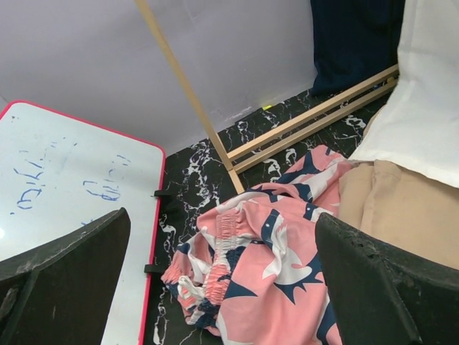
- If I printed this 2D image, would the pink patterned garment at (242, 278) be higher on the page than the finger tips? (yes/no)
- no
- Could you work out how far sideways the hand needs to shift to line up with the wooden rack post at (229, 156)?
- right: 0.010 m
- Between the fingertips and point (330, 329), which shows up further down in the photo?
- point (330, 329)
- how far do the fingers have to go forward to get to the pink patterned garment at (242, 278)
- 0.057 m
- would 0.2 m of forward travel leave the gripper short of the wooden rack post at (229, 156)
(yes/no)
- yes
